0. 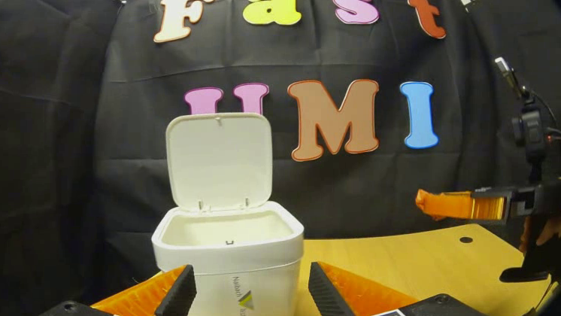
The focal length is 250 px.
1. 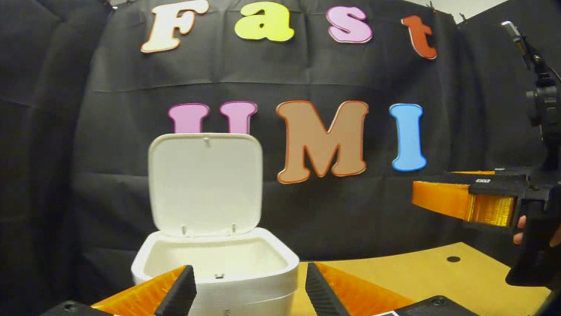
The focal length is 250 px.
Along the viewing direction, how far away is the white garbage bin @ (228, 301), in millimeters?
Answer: Roughly 220 mm.
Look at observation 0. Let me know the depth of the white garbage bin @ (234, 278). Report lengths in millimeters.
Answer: Roughly 263 mm.
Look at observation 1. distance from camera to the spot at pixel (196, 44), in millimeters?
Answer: Roughly 765 mm.
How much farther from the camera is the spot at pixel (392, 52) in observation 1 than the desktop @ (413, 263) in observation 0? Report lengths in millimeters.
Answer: 245 mm.
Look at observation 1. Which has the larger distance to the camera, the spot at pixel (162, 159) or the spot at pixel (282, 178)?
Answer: The spot at pixel (282, 178).
